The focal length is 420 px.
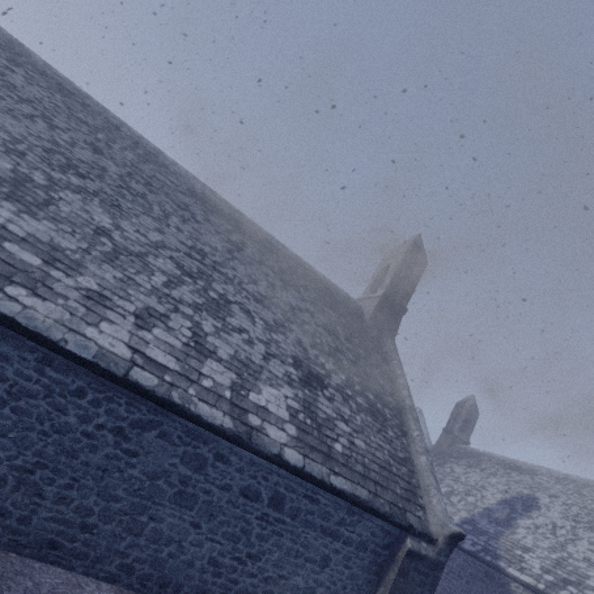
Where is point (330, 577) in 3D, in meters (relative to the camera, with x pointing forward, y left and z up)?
(7.77, -0.68, -5.65)

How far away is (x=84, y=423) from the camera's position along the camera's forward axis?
21.9ft

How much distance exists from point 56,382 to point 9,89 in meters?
8.10

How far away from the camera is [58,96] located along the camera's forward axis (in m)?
12.7

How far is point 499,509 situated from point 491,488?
2.35 meters

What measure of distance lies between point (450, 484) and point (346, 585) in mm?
18072

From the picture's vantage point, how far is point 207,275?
1053 cm

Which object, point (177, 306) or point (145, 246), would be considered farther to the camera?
point (145, 246)

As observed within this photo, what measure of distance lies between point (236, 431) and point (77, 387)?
8.37 feet

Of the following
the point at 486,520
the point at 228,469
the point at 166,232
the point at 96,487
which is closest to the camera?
the point at 96,487

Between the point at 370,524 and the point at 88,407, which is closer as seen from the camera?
the point at 88,407

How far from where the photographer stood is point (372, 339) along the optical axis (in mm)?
14446

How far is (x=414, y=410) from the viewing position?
12106mm

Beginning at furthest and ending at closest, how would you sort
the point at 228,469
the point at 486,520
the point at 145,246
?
the point at 486,520 > the point at 145,246 > the point at 228,469

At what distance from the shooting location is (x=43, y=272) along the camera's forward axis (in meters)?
7.39

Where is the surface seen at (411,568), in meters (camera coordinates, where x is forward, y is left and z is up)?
(8.09, -2.44, -5.79)

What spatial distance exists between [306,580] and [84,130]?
1209cm

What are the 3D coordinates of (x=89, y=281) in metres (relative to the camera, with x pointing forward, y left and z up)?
(7.89, 3.59, 0.20)

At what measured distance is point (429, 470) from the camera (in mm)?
10095

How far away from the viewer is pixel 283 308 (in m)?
11.8

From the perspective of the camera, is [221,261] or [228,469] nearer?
[228,469]

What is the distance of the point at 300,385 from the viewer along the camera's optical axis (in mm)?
9658

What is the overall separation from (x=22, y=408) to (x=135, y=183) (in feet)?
22.5
